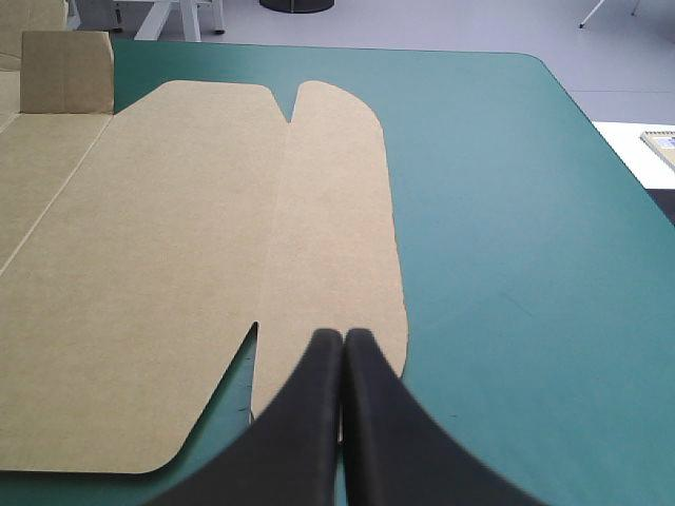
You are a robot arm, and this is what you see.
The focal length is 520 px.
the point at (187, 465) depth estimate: 27 centimetres
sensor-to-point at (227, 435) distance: 29 centimetres
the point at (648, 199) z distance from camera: 48 centimetres
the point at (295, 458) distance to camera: 7 centimetres
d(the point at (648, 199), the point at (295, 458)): 51 centimetres
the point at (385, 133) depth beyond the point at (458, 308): 18 centimetres
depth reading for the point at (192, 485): 6 centimetres
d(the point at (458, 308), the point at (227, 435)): 18 centimetres
